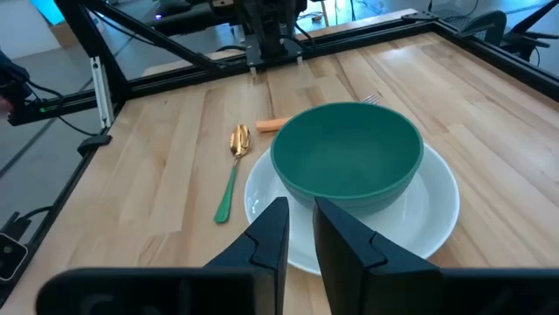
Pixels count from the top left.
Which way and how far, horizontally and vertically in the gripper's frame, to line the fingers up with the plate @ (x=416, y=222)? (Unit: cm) 12.9 centimeters right / 10.5 centimeters down
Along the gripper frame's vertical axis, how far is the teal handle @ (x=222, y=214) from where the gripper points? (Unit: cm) 12.9 centimeters down
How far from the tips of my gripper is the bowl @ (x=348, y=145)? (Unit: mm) 257 millimeters
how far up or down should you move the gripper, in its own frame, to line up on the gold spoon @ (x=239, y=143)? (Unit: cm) 7.3 centimeters down
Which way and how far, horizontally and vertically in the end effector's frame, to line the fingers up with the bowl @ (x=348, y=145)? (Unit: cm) 7.6 centimeters right / 5.3 centimeters down
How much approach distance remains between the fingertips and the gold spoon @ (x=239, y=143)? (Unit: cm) 31.4 centimeters
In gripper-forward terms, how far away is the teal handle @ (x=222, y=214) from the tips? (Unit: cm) 20.3 centimeters
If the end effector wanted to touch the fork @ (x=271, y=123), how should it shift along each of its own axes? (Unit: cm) 2.3 centimeters left / 5.3 centimeters down / 35.5 centimeters forward
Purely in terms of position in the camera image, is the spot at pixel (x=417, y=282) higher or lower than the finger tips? lower
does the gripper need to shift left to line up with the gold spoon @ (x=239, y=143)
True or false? true
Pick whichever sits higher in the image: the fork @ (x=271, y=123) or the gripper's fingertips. the fork @ (x=271, y=123)
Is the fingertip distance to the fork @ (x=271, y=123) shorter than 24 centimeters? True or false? false
